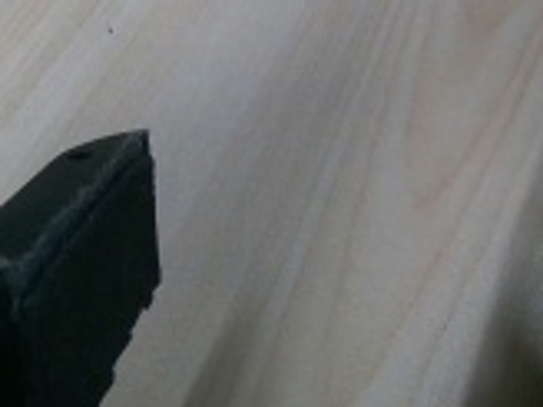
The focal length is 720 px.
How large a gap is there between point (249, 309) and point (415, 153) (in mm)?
43

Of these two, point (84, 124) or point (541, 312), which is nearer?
point (541, 312)

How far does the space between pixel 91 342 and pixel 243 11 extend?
9.3 cm

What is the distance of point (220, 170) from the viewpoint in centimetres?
13.9

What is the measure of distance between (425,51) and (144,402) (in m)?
0.09

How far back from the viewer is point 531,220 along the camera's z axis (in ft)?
0.43

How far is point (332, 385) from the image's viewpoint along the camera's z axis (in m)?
0.12

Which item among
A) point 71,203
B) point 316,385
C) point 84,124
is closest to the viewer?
point 71,203

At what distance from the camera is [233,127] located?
0.14 m

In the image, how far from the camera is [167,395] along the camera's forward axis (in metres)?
0.12

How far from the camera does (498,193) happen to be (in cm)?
13.3

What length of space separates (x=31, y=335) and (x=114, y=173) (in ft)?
0.08

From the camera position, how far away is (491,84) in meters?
0.14

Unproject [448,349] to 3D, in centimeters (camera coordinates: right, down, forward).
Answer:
(3.0, 2.5, 12.3)

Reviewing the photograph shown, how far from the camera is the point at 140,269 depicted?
0.09m

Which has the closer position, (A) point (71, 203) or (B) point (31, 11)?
(A) point (71, 203)

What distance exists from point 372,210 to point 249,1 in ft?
0.18

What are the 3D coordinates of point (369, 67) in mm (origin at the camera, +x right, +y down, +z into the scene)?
(20, -28, 146)

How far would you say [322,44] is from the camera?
14.9 centimetres

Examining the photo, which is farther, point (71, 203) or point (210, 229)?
point (210, 229)

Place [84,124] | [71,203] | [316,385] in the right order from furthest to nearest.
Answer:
[84,124] → [316,385] → [71,203]

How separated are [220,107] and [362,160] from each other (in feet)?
0.10

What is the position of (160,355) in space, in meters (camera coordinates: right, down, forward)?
(-0.018, 0.025, 0.126)
